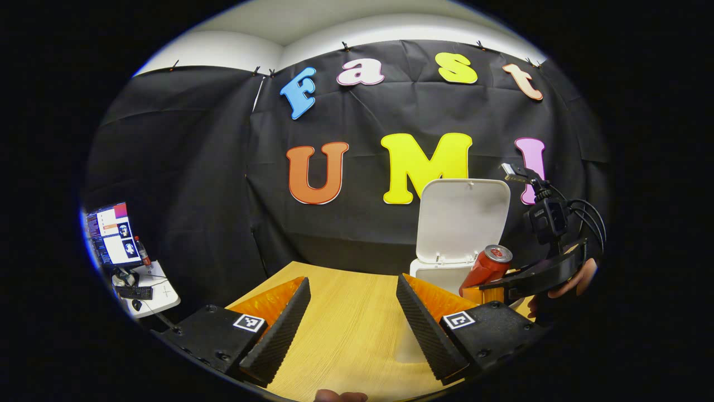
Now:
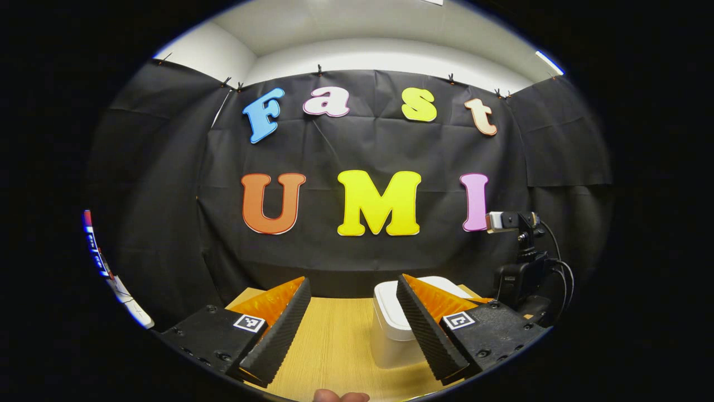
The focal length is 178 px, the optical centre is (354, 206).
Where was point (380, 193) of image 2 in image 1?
[428, 157]
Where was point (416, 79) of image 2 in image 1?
[446, 45]
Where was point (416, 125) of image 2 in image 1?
[458, 87]
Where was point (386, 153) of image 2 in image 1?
[431, 115]
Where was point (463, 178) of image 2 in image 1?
[518, 143]
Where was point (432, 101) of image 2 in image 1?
[468, 65]
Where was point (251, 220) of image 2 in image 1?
[297, 191]
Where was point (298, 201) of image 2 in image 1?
[342, 169]
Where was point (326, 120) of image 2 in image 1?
[362, 89]
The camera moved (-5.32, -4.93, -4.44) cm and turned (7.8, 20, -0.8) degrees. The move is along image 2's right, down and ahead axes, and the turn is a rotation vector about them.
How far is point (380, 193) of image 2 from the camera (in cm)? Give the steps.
Match in image 1: (428, 157)
Lens distortion: too large to triangulate
Estimated depth ≈ 69.6 cm
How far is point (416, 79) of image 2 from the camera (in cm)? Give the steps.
Match in image 1: (446, 45)
Lens distortion: too large to triangulate
Estimated depth ≈ 70.2 cm
